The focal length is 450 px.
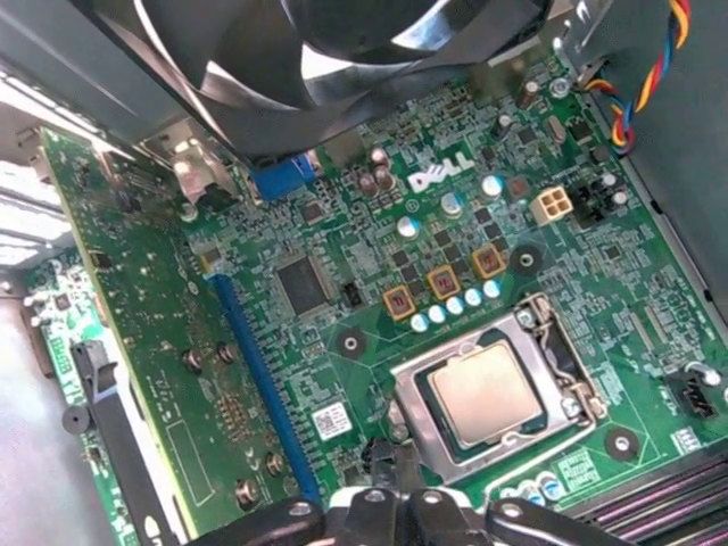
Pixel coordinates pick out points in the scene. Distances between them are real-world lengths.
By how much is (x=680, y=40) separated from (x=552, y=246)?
0.08 meters

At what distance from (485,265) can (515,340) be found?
1.20 inches

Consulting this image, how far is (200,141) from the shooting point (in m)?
0.17

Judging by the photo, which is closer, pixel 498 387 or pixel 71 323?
pixel 498 387

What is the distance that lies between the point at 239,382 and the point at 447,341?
7.8cm

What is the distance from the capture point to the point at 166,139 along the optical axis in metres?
0.16

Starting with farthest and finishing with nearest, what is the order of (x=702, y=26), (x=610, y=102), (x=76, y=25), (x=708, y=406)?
(x=610, y=102) → (x=708, y=406) → (x=702, y=26) → (x=76, y=25)

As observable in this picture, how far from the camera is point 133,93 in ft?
0.43

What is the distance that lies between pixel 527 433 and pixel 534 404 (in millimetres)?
11

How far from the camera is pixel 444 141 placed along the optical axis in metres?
0.18

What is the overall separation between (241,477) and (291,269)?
0.08 m

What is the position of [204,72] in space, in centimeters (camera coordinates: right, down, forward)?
(-3.4, -4.4, 9.4)

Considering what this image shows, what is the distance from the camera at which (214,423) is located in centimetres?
13.1

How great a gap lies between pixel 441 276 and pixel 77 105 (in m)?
0.13

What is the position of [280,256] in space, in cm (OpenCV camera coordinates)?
(-3.5, -0.9, 18.7)

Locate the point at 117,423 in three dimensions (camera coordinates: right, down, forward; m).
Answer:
(-0.062, 0.036, 0.111)

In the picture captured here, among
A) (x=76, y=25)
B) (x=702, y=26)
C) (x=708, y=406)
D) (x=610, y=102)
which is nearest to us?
(x=76, y=25)

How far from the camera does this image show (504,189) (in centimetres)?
17.6

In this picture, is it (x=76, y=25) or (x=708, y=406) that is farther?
(x=708, y=406)

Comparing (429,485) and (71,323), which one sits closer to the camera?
(429,485)

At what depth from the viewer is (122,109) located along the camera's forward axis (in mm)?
135

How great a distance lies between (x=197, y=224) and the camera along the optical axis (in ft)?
0.63

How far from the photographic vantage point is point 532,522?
0.269 feet
